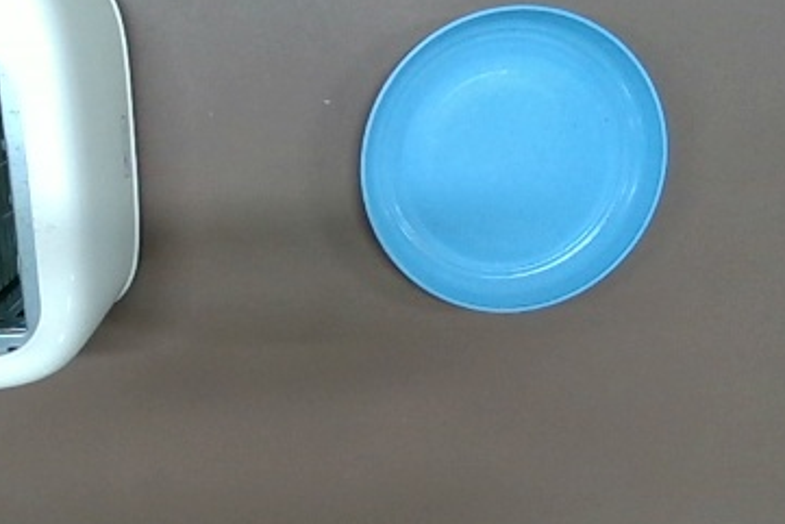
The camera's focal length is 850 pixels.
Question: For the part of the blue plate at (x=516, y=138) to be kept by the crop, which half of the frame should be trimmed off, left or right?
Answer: Left

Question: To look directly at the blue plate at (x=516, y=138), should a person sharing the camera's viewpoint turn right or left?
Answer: Right

